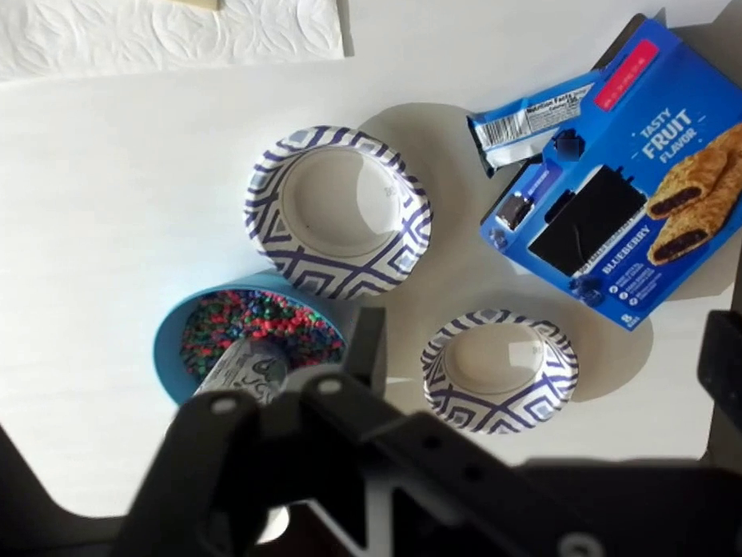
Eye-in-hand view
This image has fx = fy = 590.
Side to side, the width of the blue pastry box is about 0.20 m.
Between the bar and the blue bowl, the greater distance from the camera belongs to the blue bowl.
